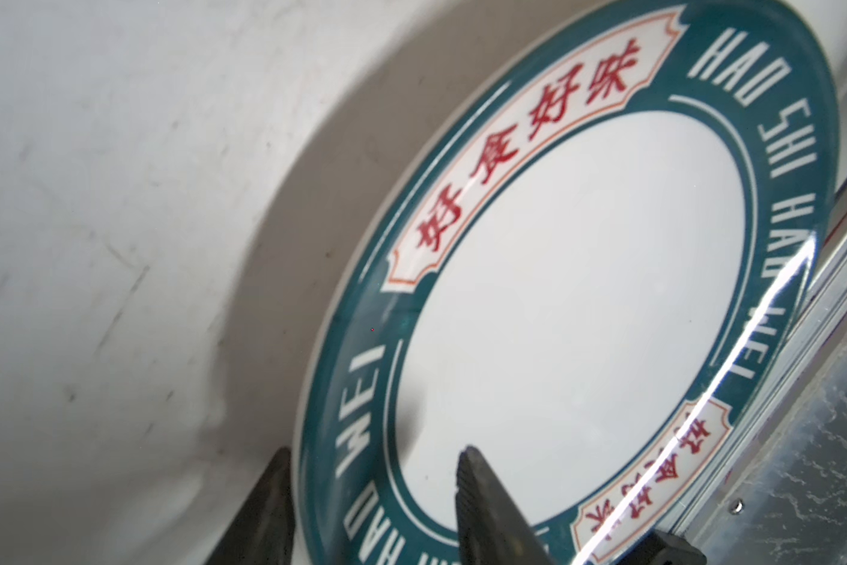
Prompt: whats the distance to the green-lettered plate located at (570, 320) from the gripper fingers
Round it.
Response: Distance from the claw tips to the green-lettered plate located at (570, 320) is estimated at 7 centimeters.

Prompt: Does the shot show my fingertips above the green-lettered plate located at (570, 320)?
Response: No.

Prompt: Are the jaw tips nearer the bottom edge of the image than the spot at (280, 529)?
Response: No.

